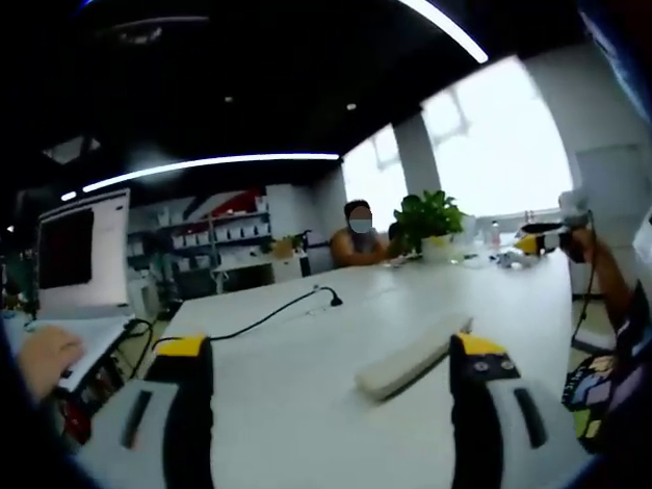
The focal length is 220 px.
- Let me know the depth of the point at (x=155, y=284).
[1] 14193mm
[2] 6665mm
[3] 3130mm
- 3
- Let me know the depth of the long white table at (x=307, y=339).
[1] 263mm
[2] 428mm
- 2
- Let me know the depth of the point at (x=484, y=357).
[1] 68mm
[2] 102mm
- 1
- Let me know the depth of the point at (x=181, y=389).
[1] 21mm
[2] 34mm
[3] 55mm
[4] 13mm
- 3
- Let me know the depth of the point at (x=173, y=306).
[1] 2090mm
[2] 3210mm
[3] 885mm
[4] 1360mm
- 2
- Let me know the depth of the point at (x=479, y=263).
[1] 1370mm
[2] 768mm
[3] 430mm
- 2
